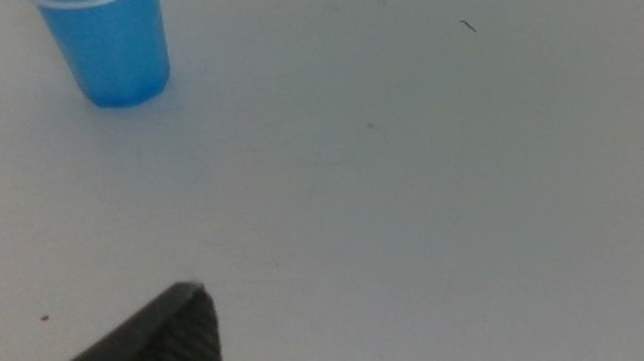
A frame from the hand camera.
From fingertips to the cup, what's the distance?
38 cm

